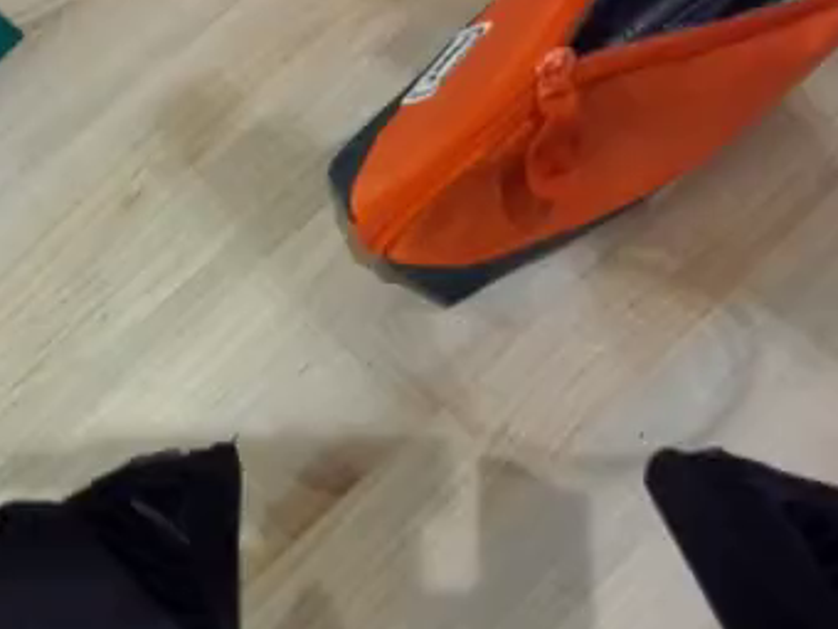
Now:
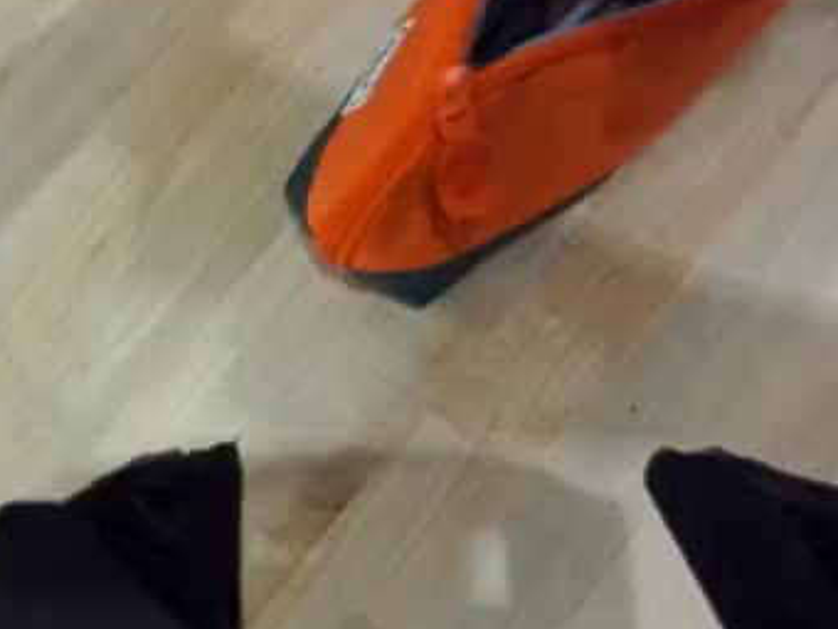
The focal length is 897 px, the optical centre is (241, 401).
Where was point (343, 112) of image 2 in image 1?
[403, 101]
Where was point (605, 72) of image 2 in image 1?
[672, 95]
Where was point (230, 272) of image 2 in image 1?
[263, 243]
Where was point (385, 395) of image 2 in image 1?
[400, 387]
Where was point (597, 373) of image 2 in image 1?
[610, 395]
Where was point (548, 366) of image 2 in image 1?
[563, 381]
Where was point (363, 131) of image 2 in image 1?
[423, 119]
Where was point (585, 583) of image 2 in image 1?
[571, 598]
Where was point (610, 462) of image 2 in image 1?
[611, 484]
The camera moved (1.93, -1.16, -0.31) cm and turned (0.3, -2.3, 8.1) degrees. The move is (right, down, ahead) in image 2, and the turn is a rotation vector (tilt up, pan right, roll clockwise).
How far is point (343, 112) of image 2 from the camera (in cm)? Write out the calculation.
Match in image 1: (403, 101)
Lens distortion: small
Without the rotation = (403, 101) rotated by (-0.3, 2.3, -8.1) degrees = (396, 82)
Parallax in x = 396 − 343 = 53 px
Pixels from centre = 396 − 241 = 155 px
Depth = (focal length × move right − pixels from centre × move ahead) ÷ parallax = (897 × 1.93 − 155 × (-0.31)) ÷ 53 = (1731.21 − (-48.05)) ÷ 53 = 1779.26 ÷ 53 = 33.6 cm
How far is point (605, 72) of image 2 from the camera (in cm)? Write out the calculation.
Match in image 1: (672, 95)
Lens distortion: small
Without the rotation = (672, 95) rotated by (-0.3, 2.3, -8.1) degrees = (668, 33)
Parallax in x = 668 − 605 = 63 px
Pixels from centre = 668 − 241 = 427 px
Depth = (focal length × move right − pixels from centre × move ahead) ÷ parallax = (897 × 1.93 − 427 × (-0.31)) ÷ 63 = (1731.21 − (-132.37)) ÷ 63 = 1863.58 ÷ 63 = 29.6 cm
